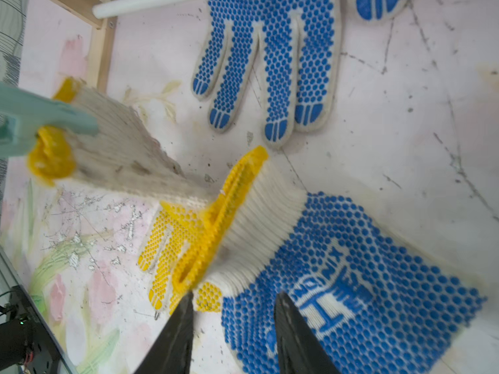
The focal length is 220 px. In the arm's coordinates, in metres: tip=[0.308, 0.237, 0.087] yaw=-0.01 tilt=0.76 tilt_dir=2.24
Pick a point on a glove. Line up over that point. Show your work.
Glove: pixel (286, 20)
Where the gripper would land: (262, 285)
Gap right in the image ≈ 0.010 m
Gap up in the image ≈ 0.156 m
Image right, in the arm's axes = (cos(yaw), sin(yaw)) = (cos(-0.01), sin(-0.01)) = (1.000, -0.010)
Image up, in the arm's axes = (-sin(yaw), cos(yaw)) = (0.010, 1.000)
Move = gap right × image right + gap up × image up = 0.010 × (1.000, -0.010) + 0.156 × (0.010, 1.000) = (0.012, 0.156) m
Target = tip + move = (0.308, 0.237) + (0.012, 0.156) = (0.320, 0.393) m
Length of the move = √(0.012² + 0.156²) = 0.156 m
Lined up already (within 0.02 m)? 0.156 ≥ 0.02, so no
